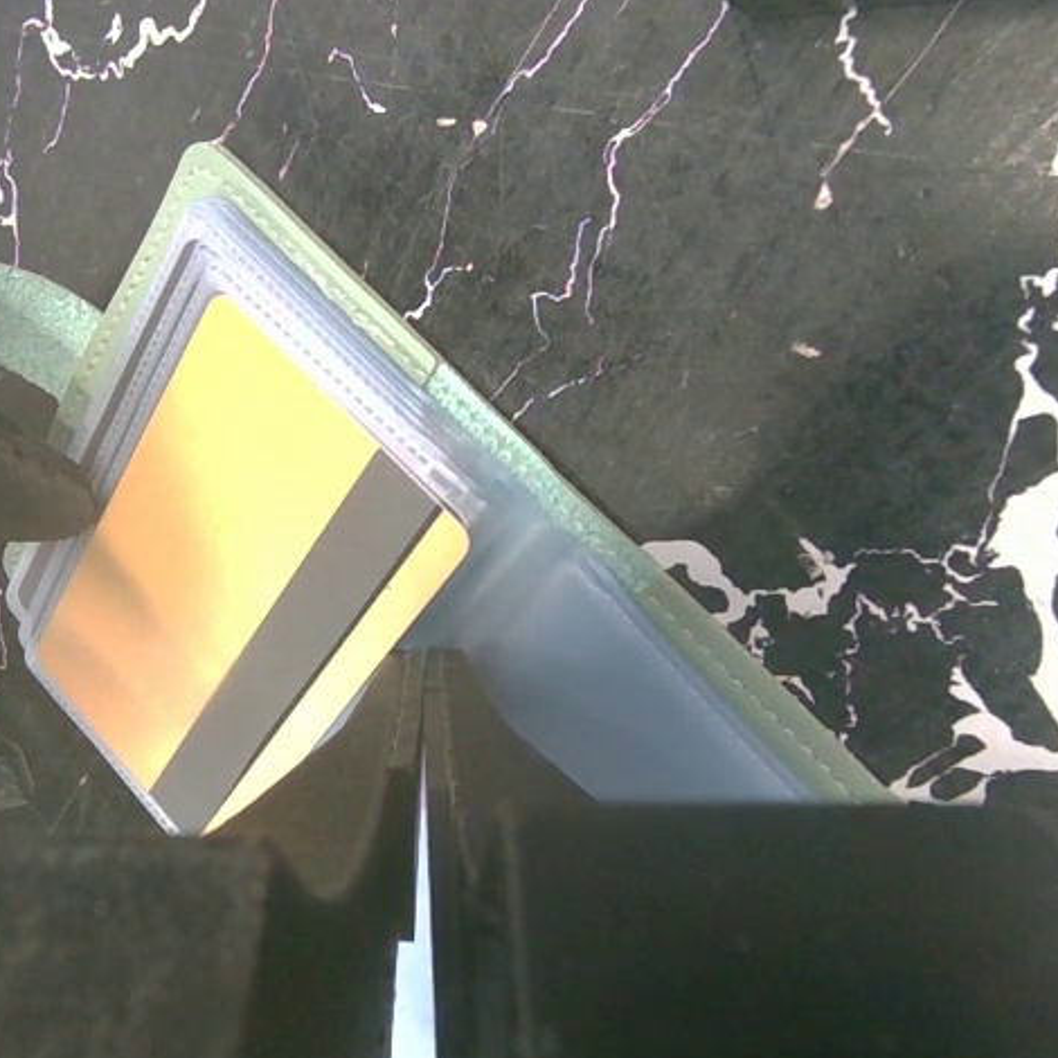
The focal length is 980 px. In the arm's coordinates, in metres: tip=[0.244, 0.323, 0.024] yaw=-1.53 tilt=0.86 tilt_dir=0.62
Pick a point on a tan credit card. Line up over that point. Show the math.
Tan credit card: at (273, 550)
Going straight down, the gripper lands at: (421, 643)
Gap right in the image ≈ -0.019 m
Gap up in the image ≈ 0.015 m
Image right, in the arm's axes = (cos(yaw), sin(yaw)) = (cos(-1.53), sin(-1.53)) = (0.041, -0.999)
Image up, in the arm's axes = (-sin(yaw), cos(yaw)) = (0.999, 0.041)
Move = gap right × image right + gap up × image up = -0.019 × (0.041, -0.999) + 0.015 × (0.999, 0.041) = (0.014, 0.020) m
Goal = tip + move = (0.244, 0.323) + (0.014, 0.020) = (0.258, 0.343) m
Distance to move = √(0.014² + 0.020²) = 0.024 m
Already lined up (within 0.02 m)? 0.024 ≥ 0.02, so no
